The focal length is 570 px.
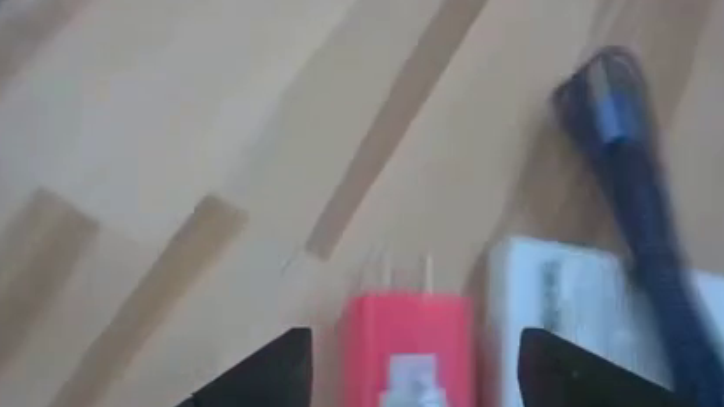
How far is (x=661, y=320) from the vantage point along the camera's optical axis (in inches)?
6.40

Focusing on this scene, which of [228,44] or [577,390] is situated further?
[228,44]

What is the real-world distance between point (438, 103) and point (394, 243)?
0.059m

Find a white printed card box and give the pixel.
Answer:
[642,369]

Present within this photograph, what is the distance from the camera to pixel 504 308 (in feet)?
0.548

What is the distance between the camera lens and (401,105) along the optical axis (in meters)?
0.211

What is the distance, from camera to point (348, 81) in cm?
21.1

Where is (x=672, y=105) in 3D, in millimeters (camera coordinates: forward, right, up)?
(236, 128, 40)

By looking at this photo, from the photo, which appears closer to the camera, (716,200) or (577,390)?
(577,390)

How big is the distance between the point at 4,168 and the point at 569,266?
0.578 feet

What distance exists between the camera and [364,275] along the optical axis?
0.595ft

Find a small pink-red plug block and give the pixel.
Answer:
(404,367)

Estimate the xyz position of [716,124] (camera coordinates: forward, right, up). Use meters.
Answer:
(0.237, 0.146, 0.032)

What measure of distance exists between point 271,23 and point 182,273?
0.100 meters

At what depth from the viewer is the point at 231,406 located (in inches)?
2.77

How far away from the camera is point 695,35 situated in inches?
10.06

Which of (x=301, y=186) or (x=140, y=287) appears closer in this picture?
(x=140, y=287)

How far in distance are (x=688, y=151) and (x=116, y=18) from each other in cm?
22.2

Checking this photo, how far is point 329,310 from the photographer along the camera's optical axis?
0.175m
